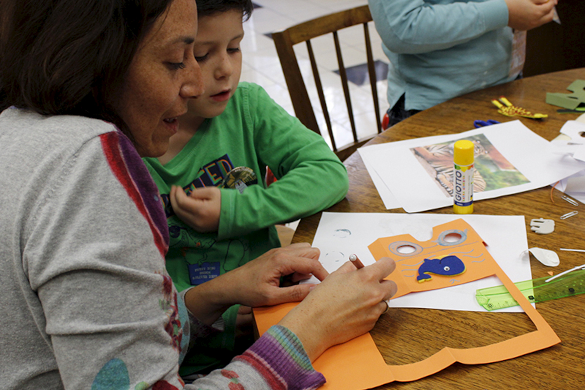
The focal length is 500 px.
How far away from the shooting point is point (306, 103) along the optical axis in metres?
1.49

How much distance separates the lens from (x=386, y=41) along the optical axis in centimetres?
150

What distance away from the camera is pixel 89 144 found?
523mm

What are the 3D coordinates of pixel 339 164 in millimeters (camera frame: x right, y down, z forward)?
(97, -64, 1039)

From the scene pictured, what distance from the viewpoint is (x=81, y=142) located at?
0.52 m

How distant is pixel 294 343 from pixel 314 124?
0.97m

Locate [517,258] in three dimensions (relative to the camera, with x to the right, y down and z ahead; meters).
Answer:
(0.37, 0.10, 0.82)

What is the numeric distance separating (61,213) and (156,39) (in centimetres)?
24

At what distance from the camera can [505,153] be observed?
115 centimetres

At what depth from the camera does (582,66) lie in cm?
249

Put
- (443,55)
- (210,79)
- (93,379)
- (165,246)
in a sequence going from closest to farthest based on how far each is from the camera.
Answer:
(93,379), (165,246), (210,79), (443,55)

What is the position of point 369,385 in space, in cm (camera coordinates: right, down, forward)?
(10, 24, 63)

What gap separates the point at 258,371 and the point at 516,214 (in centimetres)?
59

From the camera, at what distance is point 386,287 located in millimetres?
749

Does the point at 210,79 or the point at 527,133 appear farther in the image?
the point at 527,133

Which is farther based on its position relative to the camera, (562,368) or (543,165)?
(543,165)

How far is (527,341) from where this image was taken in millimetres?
666

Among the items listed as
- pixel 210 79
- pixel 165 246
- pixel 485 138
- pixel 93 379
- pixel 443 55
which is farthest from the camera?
pixel 443 55

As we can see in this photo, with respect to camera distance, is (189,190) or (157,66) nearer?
(157,66)

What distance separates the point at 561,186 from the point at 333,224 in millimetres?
471

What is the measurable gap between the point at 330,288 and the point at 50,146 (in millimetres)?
423

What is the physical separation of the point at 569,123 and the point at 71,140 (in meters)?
1.15
